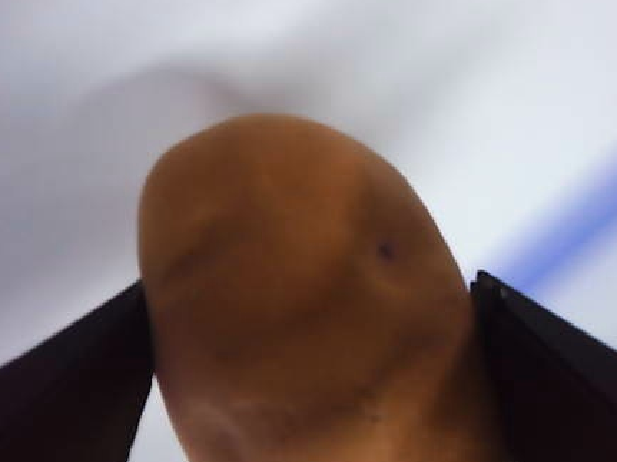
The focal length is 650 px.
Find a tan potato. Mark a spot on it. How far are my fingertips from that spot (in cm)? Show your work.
Where the fingertips would meet: at (318, 295), depth ≈ 13.3 cm
Tan potato: at (322, 381), depth ≈ 9.1 cm
Forward = object depth - fingertip depth = 9.1 - 13.3 = -4.2 cm
Right of the fingertips ≈ 0.1 cm
Down from the fingertips ≈ 0.4 cm
Straight-line distance = √(forward² + right² + down²) = √((-4.2)² + 0.1² + 0.4²) = 4.2 cm
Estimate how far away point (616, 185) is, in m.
0.205
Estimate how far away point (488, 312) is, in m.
0.116
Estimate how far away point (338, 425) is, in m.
0.090
